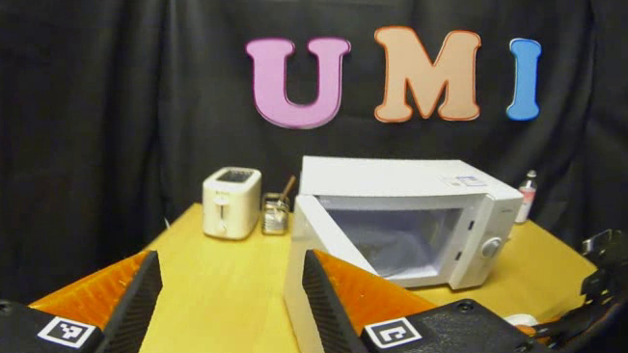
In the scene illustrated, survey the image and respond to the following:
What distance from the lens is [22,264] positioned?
0.384 m

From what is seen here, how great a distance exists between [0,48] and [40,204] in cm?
35.7

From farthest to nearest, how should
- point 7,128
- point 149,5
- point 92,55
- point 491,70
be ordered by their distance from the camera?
1. point 491,70
2. point 149,5
3. point 92,55
4. point 7,128

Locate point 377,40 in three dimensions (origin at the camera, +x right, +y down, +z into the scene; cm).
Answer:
(20.1, -41.8, 79.0)

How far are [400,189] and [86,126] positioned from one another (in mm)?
653

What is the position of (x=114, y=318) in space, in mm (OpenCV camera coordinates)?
(-61, 60, 80)

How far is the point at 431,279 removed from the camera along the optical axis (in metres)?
0.550

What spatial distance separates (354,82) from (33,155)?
813mm

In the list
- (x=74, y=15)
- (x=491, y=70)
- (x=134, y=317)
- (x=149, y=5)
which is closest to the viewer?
(x=134, y=317)

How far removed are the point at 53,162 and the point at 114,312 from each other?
582mm

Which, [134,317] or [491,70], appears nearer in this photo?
[134,317]

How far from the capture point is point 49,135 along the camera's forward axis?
0.434 m

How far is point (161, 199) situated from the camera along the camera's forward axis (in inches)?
35.33

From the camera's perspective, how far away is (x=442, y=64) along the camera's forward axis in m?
0.795

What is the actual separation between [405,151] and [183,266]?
2.203ft

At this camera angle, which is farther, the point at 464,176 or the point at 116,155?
the point at 116,155

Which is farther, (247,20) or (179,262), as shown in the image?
(247,20)

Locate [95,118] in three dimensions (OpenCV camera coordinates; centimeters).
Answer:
(-48.5, -13.3, 55.5)

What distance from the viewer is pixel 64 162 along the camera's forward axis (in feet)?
1.587

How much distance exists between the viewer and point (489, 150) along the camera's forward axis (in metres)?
0.886

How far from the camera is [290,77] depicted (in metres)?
0.829

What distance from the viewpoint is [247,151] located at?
2.936 ft

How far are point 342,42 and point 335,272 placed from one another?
0.806 meters
